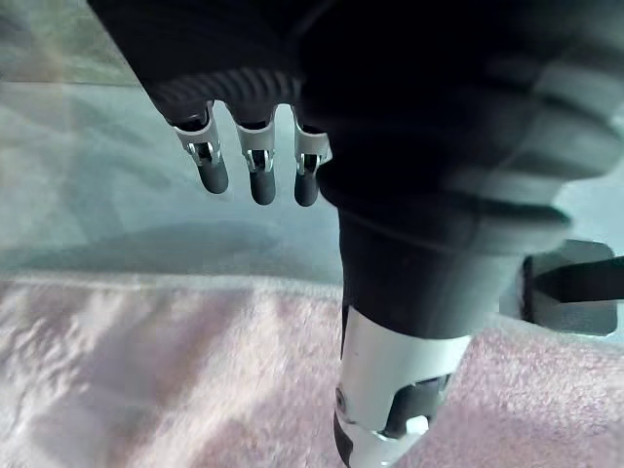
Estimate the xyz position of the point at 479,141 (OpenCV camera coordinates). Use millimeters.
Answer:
(23, -15, 43)

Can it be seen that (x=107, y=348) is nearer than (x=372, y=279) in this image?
No

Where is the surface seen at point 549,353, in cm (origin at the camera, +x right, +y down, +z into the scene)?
(13.2, 6.4, 17.1)

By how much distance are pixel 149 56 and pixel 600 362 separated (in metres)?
0.253

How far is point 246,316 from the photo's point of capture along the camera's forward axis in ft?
0.559

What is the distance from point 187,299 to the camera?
0.171 metres

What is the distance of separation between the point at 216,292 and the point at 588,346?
22.1cm

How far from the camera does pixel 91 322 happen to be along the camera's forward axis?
0.164 meters

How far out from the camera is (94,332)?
0.162m

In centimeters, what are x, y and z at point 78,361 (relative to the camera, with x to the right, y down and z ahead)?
(-12.9, 6.3, 15.7)

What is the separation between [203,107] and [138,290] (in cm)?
11.6

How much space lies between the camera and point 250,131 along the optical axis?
5.25 inches

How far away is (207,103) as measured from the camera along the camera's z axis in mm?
110

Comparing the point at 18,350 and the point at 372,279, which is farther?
the point at 18,350

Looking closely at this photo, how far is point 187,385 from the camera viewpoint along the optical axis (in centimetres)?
15.4

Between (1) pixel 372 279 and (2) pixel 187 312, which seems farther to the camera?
(2) pixel 187 312

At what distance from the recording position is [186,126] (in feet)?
0.416

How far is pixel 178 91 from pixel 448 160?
7.6cm

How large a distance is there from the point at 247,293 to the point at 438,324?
0.445 feet

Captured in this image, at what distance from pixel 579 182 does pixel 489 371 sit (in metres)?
0.151

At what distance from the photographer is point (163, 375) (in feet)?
0.510
